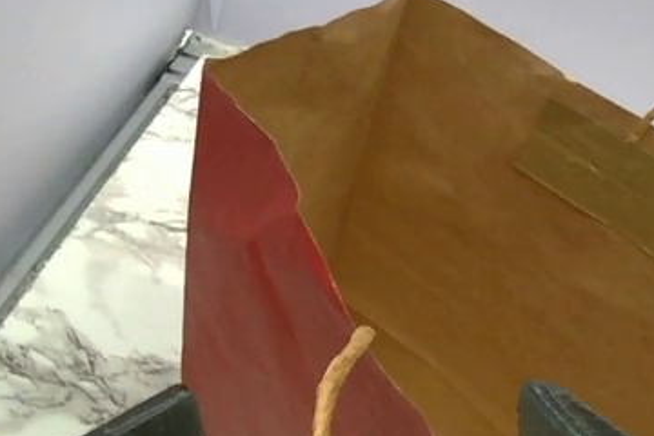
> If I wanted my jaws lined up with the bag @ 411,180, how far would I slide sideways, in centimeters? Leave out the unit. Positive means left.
-1.9
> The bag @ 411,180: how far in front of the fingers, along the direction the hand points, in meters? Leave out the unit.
0.208
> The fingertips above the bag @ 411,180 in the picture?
no
